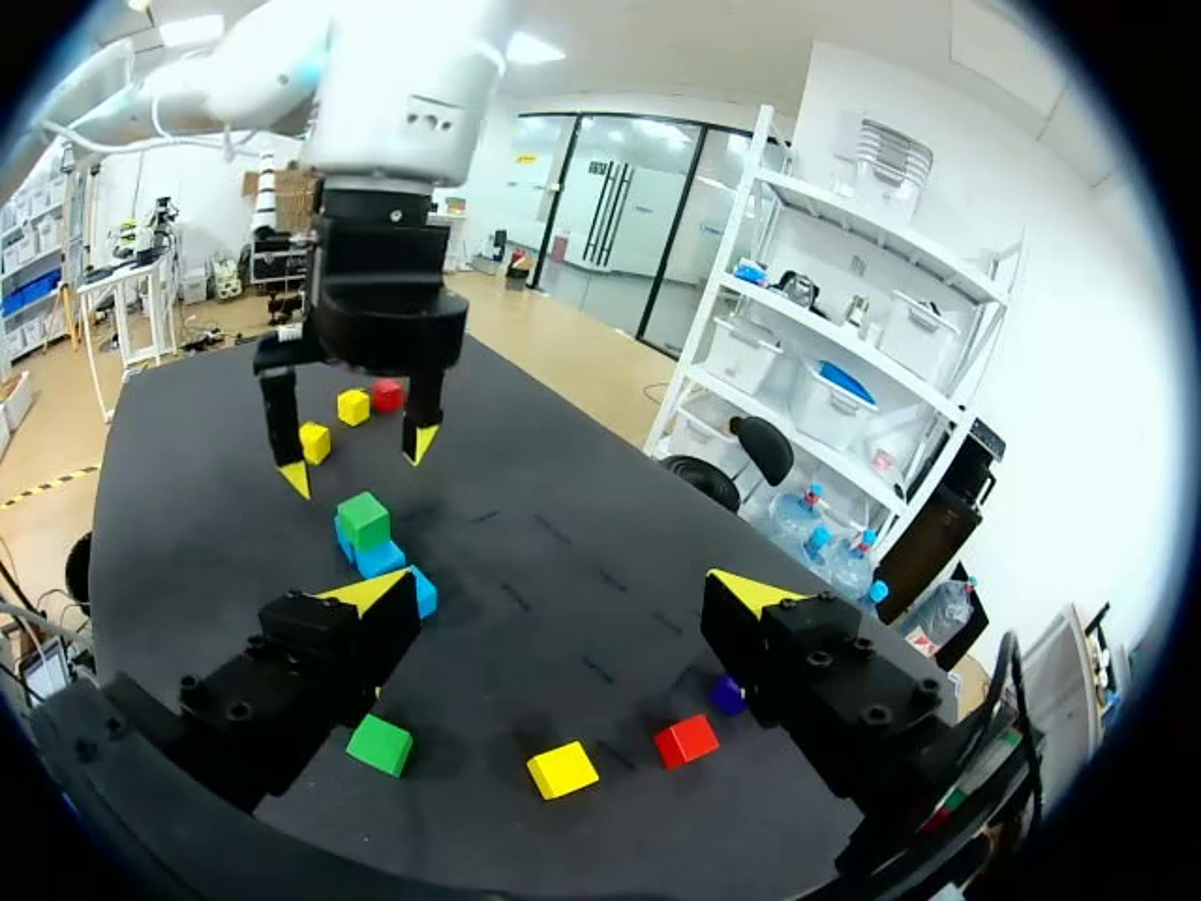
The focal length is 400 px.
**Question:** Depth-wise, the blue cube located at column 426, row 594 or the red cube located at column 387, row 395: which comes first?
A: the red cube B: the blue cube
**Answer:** B: the blue cube

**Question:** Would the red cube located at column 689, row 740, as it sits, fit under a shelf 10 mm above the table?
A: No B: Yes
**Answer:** A: No

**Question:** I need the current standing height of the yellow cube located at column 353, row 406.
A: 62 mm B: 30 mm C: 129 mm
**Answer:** B: 30 mm

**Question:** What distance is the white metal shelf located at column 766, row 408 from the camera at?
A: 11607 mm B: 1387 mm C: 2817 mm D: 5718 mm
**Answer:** B: 1387 mm

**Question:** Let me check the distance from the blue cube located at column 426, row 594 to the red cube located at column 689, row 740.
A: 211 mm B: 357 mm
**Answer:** A: 211 mm

